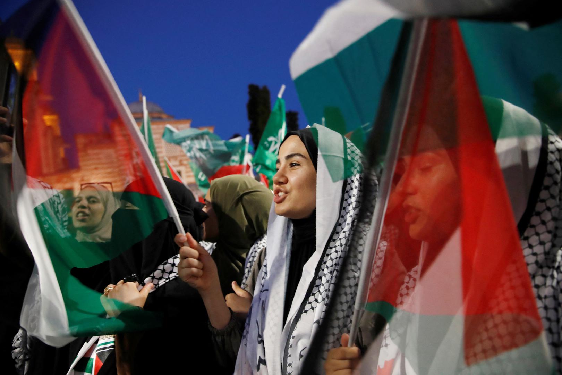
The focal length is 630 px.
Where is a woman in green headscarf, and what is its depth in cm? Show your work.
Location: (234, 223)
Edges: (224, 294), (241, 175)
Size in the image = √((241 − 224)² + (294 − 175)²) = 120 px
Real size ≈ 34.9 cm
Depth = focal length × real size ÷ size in the image = 630 × 34.9 ÷ 120 = 183.2 cm
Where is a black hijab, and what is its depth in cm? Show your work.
Location: (301, 225)
Edges: (283, 323), (310, 127)
Size in the image = √((310 − 283)² + (323 − 127)²) = 198 px
Real size ≈ 44.6 cm
Depth = focal length × real size ÷ size in the image = 630 × 44.6 ÷ 198 = 141.9 cm
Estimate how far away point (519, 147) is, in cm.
110.9
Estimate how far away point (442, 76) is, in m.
1.11
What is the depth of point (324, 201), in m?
1.35
